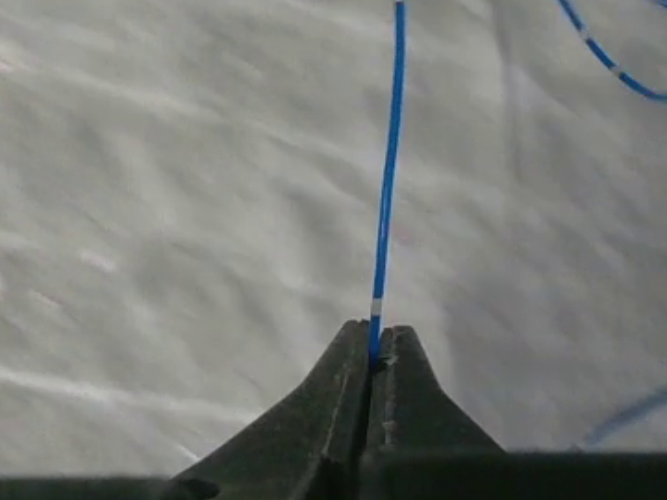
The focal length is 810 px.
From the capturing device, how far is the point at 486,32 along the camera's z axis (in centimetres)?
17.1

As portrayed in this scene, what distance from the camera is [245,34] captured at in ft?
0.567

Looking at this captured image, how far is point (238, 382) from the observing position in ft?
0.684

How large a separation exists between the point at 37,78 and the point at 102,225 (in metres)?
0.035

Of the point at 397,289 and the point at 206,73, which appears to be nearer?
the point at 206,73

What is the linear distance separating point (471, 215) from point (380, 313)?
0.034 metres

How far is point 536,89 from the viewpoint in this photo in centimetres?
17.6

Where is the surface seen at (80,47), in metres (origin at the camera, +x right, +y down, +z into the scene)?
(-0.053, -0.043, 0.175)

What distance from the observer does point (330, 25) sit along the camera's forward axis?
0.171 m

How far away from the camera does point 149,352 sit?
20.5cm

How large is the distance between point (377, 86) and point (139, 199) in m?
0.060

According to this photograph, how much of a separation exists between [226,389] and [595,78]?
0.118 m

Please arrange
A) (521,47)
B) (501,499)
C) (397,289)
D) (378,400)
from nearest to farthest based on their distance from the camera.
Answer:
1. (501,499)
2. (378,400)
3. (521,47)
4. (397,289)

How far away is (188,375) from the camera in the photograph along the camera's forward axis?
0.208 meters

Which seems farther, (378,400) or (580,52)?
(580,52)

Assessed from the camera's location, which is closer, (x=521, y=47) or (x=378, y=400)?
(x=378, y=400)

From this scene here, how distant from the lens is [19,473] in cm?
22.1

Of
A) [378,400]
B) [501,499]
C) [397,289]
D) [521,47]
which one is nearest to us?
[501,499]

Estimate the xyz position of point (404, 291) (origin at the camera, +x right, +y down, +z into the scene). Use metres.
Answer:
(0.018, 0.010, 0.197)

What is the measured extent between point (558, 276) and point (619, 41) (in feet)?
0.190

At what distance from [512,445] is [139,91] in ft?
0.430

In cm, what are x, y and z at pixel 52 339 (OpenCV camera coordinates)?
(-6.8, 2.2, 20.5)

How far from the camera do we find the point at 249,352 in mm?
205
